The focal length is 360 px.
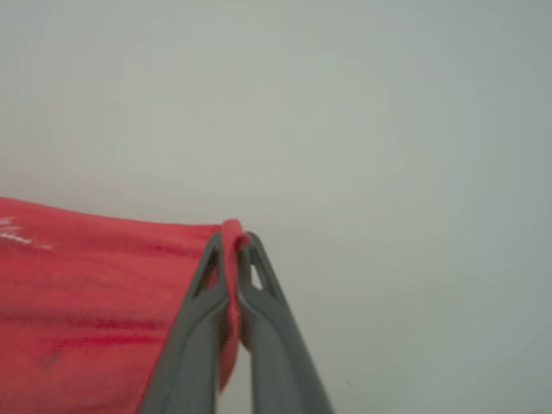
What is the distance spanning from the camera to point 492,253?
1.034 feet

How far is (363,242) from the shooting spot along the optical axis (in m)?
0.301

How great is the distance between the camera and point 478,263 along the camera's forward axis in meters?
0.318

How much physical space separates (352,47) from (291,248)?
157 mm

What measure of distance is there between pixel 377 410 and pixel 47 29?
0.474 m

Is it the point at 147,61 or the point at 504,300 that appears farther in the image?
the point at 504,300

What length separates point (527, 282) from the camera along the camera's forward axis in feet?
1.089

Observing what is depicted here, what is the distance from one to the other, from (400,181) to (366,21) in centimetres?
11.9

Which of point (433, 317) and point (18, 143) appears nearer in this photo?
point (18, 143)

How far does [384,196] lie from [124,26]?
22.9 cm

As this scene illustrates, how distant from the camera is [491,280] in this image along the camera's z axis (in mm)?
329

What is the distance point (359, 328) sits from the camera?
348 mm

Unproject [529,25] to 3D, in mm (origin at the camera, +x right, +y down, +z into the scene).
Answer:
(186, -134, 285)

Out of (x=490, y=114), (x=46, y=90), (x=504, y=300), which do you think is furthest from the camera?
(x=504, y=300)

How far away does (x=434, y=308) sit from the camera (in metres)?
0.344

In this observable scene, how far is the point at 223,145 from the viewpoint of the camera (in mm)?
262

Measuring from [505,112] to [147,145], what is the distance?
26.7 centimetres

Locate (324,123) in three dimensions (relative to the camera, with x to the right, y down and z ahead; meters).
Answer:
(0.035, -0.060, 0.268)

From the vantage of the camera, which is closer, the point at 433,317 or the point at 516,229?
the point at 516,229

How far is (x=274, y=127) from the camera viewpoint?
26.4 centimetres

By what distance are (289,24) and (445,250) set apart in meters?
0.216

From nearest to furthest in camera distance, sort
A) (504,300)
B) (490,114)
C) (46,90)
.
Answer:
(46,90)
(490,114)
(504,300)

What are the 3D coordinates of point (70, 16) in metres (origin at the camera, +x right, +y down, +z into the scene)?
(-0.151, -0.141, 0.251)
